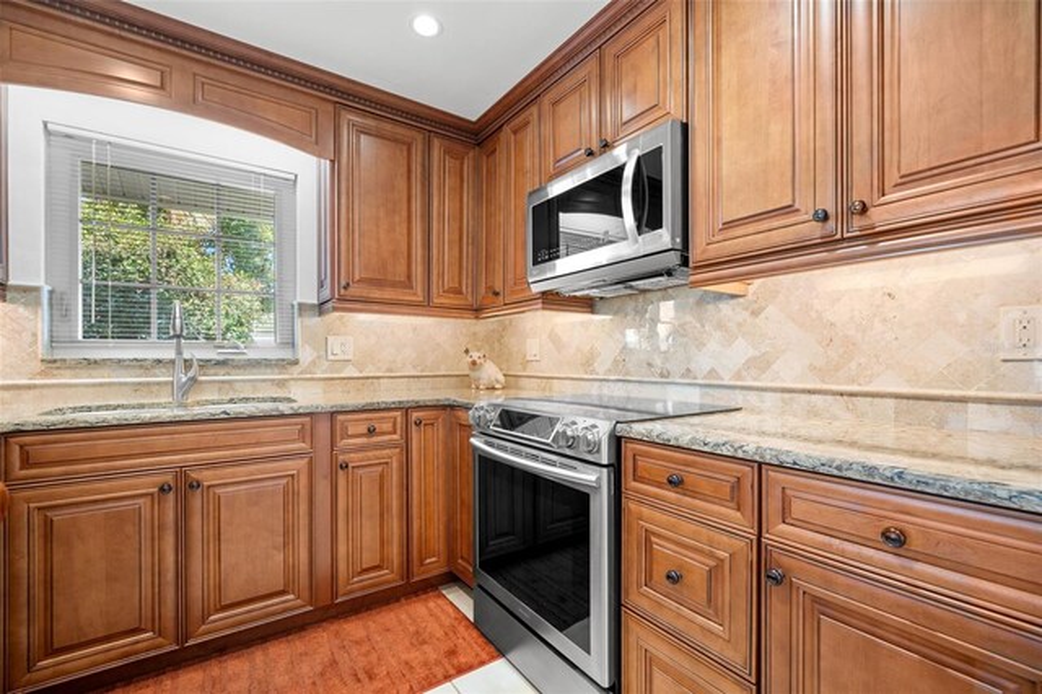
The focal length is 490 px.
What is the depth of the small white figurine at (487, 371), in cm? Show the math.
Opposite edges: (480, 351), (480, 390)
Physical size ~ 21.8 cm
Size in the image = 390 - 351 = 39 px
Distance = focal length * physical size / size in the image = 490 * 21.8 / 39 = 273.9 cm
